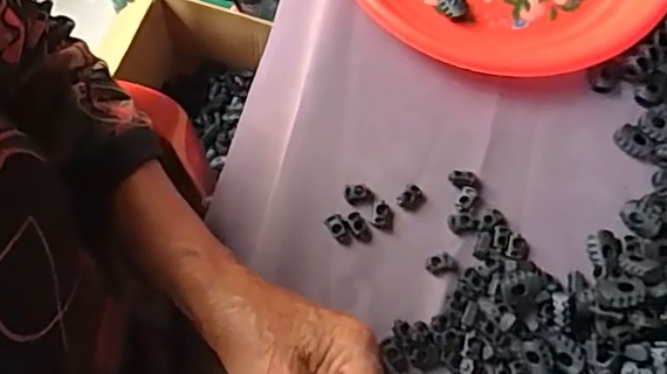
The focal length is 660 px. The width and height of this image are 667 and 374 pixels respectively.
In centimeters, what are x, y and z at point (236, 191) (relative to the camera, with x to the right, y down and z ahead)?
(-6.4, 0.2, 42.2)

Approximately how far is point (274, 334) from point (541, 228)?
0.181 m

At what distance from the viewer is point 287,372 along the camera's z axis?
295 millimetres

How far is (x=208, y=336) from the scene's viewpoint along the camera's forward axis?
1.026 feet

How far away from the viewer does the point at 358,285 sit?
1.261ft

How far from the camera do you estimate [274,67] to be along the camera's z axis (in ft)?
1.446

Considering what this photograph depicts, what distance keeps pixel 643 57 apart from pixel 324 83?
7.52 inches

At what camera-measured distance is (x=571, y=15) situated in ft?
1.447

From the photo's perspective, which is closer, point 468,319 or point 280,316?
point 280,316

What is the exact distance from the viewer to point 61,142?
32.8cm

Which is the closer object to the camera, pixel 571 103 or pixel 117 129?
pixel 117 129

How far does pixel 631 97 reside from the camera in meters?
0.427

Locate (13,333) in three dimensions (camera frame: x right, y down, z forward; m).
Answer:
(-0.115, 0.053, 0.227)

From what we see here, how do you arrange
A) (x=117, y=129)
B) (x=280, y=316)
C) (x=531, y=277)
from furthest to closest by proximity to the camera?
(x=531, y=277) > (x=117, y=129) > (x=280, y=316)

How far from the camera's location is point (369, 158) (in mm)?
403

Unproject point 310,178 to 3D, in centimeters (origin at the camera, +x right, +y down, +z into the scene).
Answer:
(-1.5, -0.6, 40.3)

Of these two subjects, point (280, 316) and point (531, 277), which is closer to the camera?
point (280, 316)

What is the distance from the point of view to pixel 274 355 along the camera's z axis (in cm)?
29.8

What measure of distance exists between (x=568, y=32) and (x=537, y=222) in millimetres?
128

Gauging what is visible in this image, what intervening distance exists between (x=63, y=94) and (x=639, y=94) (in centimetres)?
34.3

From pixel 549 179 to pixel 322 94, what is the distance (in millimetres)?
145

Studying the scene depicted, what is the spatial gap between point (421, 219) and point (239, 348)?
0.473ft

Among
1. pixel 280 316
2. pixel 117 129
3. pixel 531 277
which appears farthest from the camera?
pixel 531 277
